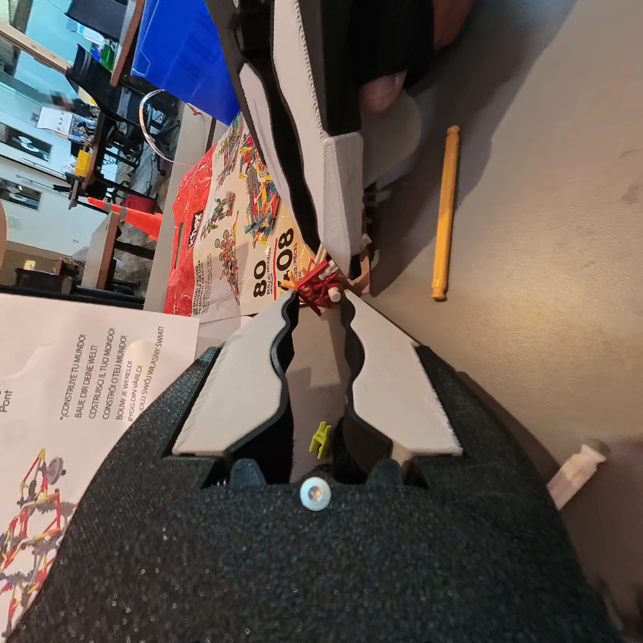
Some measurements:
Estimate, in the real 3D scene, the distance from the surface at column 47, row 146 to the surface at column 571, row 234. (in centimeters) Around 722.0 centimetres
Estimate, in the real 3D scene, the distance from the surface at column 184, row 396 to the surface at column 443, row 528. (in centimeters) Around 6.8 centimetres
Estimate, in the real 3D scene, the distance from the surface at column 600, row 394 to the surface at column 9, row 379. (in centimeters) Around 20.5 centimetres
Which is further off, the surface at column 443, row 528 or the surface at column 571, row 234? The surface at column 571, row 234
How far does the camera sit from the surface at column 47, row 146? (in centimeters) Around 461.9 centimetres
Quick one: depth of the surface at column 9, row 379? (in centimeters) Around 9.7 centimetres
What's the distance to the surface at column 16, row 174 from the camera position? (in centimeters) Around 459.5 centimetres
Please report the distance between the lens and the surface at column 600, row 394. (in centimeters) Around 8.9 centimetres
